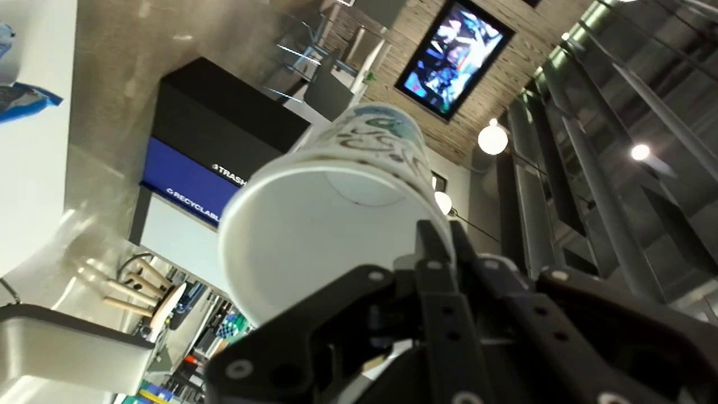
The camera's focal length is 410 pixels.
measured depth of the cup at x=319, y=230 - 9 inches
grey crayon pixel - no grey crayon in this image
